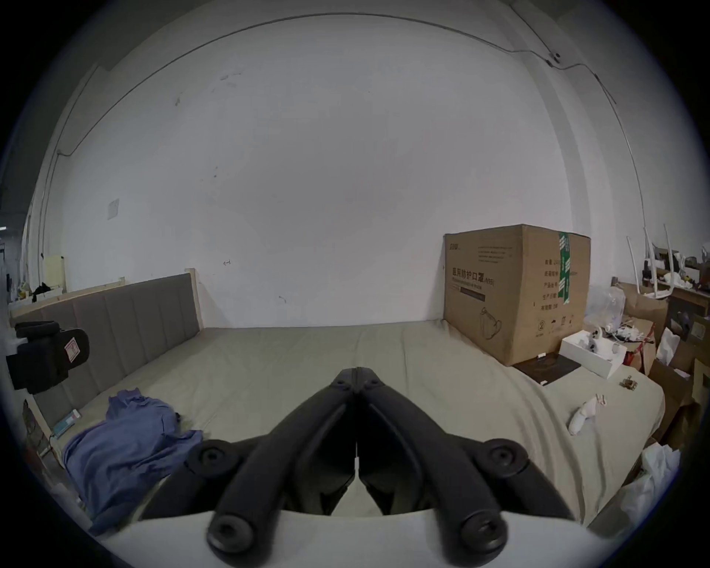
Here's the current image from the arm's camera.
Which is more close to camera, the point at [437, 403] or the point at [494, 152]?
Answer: The point at [437, 403]
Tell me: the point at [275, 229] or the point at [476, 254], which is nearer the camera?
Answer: The point at [476, 254]
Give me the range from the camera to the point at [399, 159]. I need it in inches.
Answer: 40.4 inches
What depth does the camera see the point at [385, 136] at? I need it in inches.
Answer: 39.3 inches
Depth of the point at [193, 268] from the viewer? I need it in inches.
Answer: 41.9 inches
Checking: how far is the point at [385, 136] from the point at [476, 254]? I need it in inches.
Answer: 32.1 inches
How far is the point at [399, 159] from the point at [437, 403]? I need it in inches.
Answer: 45.6 inches
